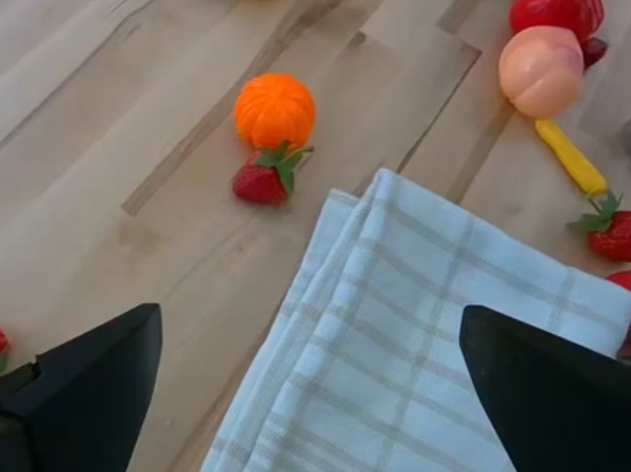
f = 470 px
To swap the red strawberry at (618, 228) and the orange toy at (275, 106), which way should someone at the camera slide the red strawberry at (618, 228), left or right? Format: JSON
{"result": "left"}

Suppose a pointer is wrongly resting on the red strawberry at (618, 228) instead of the orange toy at (275, 106). To fix it, should it slide right or left in the picture? Format: JSON
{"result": "left"}

